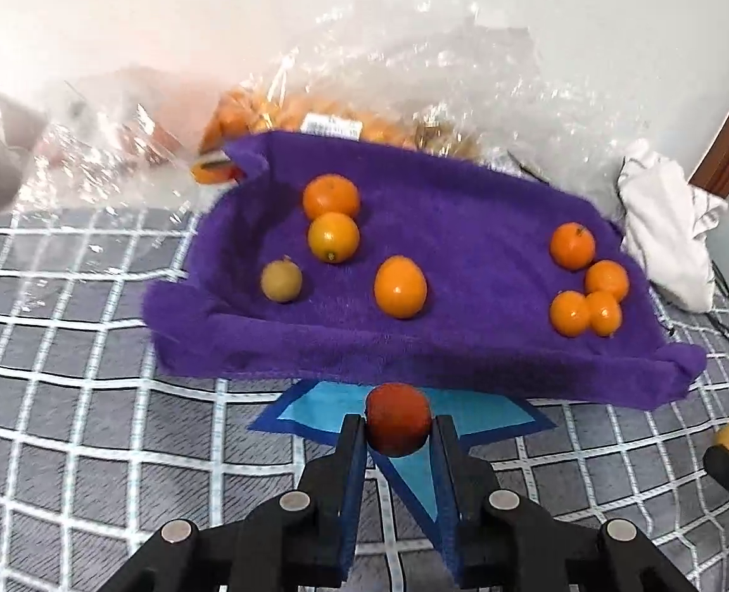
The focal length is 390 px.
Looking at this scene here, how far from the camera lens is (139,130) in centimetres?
26.4

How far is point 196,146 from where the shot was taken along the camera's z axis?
11.09 inches

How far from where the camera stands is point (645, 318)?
10.27 inches

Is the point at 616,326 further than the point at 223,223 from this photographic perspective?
Yes

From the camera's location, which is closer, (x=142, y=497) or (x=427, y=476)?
(x=142, y=497)

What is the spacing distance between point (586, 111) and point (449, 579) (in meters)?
0.470

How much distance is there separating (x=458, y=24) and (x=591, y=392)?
39.0 centimetres

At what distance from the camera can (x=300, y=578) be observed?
6.2 centimetres

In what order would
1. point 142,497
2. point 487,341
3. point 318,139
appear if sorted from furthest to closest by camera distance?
point 318,139
point 487,341
point 142,497

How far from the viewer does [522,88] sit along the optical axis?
37.1cm

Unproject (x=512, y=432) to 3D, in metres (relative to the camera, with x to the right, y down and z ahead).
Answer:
(0.087, 0.080, 0.208)

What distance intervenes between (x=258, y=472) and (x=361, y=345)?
3.20 inches

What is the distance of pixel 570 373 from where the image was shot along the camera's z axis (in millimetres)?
212

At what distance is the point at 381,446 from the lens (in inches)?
4.53

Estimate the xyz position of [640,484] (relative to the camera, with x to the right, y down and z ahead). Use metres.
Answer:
(0.185, 0.124, 0.191)

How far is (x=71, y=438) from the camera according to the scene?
0.505 ft

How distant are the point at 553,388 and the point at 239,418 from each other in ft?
0.613

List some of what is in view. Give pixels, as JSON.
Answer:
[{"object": "checked bedcover", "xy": [54, 394]}]
